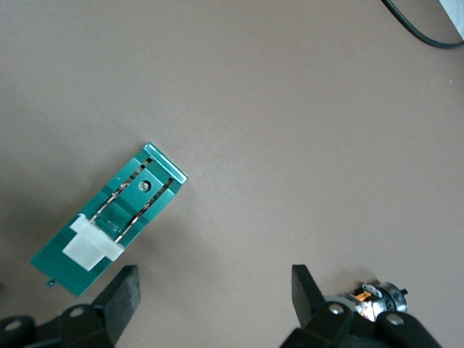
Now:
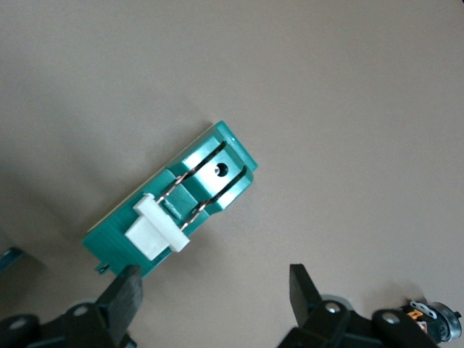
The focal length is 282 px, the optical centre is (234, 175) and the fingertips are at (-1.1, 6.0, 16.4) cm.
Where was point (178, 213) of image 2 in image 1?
[116, 226]
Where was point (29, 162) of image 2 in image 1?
out of view
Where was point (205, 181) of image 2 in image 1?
[131, 197]
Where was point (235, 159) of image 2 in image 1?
[158, 175]
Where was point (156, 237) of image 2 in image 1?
[92, 250]
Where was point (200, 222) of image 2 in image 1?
[136, 232]
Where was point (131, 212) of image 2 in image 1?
[70, 231]
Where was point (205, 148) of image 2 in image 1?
[128, 169]
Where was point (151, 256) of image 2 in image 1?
[89, 267]
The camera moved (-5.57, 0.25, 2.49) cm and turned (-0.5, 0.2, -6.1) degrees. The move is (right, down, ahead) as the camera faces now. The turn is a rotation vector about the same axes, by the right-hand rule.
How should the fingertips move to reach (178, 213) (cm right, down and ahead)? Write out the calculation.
Match in image 1: (116, 226)
Lens distortion: small
With the camera's turn undone = (116, 226) rotated by (0.5, -0.2, 6.1) degrees = (110, 211)
Disparity in x = 110 − 178 = -68 px
Pixels from centre = 110 − 234 = -124 px
Depth = (focal length × move right − pixels from centre × move ahead) ÷ disparity = (282 × (-5.57) − (-124) × 2.49) ÷ (-68) = (-1570.74 − (-308.76)) ÷ (-68) = -1261.98 ÷ (-68) = 18.6 cm
Right of the camera = (x − centre x) × depth ÷ focal length = (178 − 234) × 18.6 ÷ 282 = -3.7 cm
Down from the camera = (y − centre y) × depth ÷ focal length = (213 − 175) × 18.6 ÷ 282 = 2.5 cm
From the fingertips = (right, down, depth) − fingertips = (-3.7, 2.5, 18.6) − (-1.1, 6.0, 16.4) = (-2.6, -3.5, 2.2) cm
Is that point where the fingertips would close? no
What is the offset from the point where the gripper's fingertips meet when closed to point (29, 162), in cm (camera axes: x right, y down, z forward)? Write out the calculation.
Match in image 1: out of view, so can't triangulate
Depth ≈ 17.7 cm
Right of the camera = (x − centre x) × depth ÷ focal length = (29 − 234) × 17.7 ÷ 282 = -12.9 cm
Down from the camera = (y − centre y) × depth ÷ focal length = (162 − 175) × 17.7 ÷ 282 = -0.8 cm
From the fingertips = (right, down, depth) − fingertips = (-12.9, -0.8, 17.7) − (-1.1, 6.0, 16.4) = (-11.8, -6.8, 1.3) cm
Is that point where the fingertips would close? no
